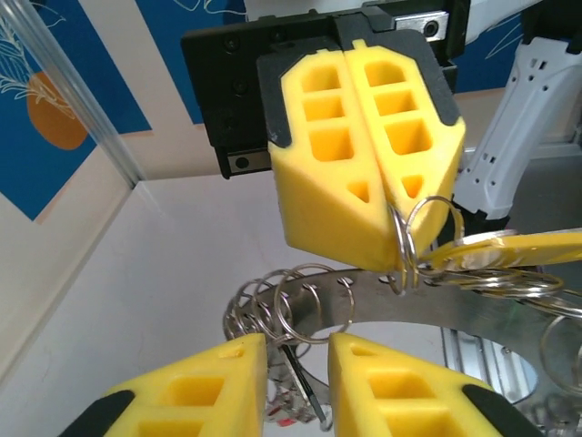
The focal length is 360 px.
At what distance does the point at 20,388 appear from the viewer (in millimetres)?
594

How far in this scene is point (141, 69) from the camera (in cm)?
74.2

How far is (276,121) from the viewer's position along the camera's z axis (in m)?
0.093

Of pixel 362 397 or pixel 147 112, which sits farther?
pixel 147 112

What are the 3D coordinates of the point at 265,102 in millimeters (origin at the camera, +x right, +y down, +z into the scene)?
(-7, -31, 97)

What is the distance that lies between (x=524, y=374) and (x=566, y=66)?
350mm

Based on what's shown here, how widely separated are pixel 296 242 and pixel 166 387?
1.96 inches

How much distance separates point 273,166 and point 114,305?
693mm

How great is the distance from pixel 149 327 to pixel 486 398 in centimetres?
64.6

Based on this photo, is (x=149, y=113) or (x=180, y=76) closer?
(x=180, y=76)

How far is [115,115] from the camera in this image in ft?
2.754

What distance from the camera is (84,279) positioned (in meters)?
0.740

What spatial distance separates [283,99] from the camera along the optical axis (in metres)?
0.097

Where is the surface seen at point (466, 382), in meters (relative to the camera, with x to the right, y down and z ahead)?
(0.032, 0.030, 0.065)

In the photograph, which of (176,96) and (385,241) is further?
(176,96)

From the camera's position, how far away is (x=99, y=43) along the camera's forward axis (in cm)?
71.4

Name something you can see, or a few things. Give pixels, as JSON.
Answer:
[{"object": "keyring", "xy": [473, 305]}]

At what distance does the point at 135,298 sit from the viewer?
26.47 inches
